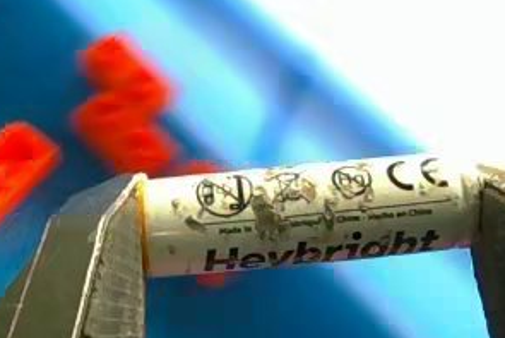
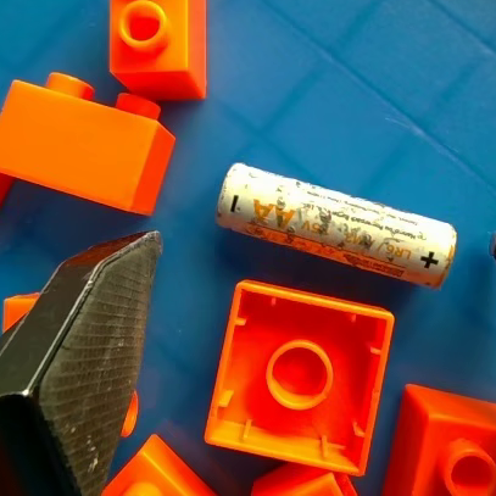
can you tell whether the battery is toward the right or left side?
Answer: right
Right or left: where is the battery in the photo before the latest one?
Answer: right
